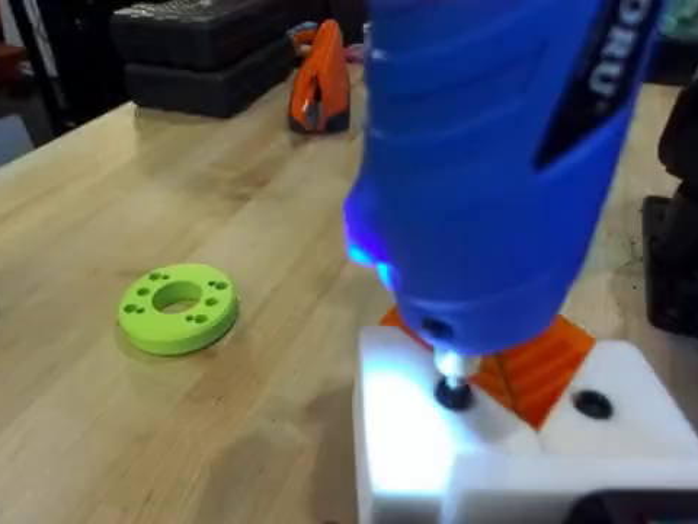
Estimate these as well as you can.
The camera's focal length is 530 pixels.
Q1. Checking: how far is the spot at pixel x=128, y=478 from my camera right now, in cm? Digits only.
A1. 30.5

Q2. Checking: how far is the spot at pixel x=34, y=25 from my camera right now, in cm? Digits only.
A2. 221.6

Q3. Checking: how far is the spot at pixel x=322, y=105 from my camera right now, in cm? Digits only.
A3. 65.1

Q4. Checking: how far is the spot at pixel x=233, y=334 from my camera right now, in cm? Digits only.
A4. 40.0

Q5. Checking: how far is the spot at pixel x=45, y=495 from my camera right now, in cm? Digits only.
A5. 29.6

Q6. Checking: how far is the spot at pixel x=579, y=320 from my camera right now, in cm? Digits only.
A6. 41.6

